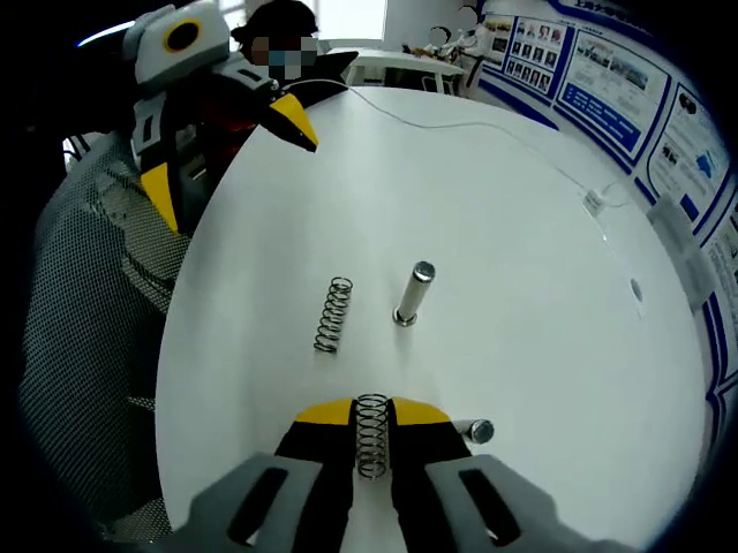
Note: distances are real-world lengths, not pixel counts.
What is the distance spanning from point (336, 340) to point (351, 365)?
0.02 metres

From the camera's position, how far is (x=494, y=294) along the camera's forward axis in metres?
0.19

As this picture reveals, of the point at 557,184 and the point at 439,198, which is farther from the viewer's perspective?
the point at 557,184

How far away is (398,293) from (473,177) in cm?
20.6

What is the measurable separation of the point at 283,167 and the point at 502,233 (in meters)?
0.27

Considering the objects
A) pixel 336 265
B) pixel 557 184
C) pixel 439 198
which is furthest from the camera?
pixel 557 184

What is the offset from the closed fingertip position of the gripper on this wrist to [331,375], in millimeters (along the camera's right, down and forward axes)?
(-31, -3, 22)

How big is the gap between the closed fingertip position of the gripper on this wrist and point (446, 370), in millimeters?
54

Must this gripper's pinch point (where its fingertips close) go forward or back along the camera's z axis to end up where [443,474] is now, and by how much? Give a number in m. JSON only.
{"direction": "back", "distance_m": 0.078}

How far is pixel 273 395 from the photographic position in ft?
0.45

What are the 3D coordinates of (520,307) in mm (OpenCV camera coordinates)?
(127, 19, 182)

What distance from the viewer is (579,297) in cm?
19.2

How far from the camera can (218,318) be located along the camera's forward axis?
160 mm

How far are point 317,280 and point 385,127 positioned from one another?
308 mm

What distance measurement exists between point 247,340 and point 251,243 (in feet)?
0.30

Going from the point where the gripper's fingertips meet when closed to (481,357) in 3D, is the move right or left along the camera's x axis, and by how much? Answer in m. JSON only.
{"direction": "right", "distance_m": 0.074}

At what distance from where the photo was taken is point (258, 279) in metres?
0.18

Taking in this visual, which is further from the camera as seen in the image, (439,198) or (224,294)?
(439,198)

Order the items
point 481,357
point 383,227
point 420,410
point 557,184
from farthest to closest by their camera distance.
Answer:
point 557,184, point 383,227, point 481,357, point 420,410

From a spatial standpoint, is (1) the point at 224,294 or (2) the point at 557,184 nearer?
(1) the point at 224,294

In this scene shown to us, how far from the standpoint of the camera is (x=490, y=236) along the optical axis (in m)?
0.22

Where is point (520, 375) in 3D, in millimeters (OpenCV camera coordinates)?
(112, 69, 151)

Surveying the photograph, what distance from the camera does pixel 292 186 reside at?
0.24 meters

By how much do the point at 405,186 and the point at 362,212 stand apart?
67 mm

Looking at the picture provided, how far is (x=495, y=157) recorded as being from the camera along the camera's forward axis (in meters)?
0.32

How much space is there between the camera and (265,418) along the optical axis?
128 millimetres

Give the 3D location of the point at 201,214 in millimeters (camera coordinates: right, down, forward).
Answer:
(-203, -82, 227)
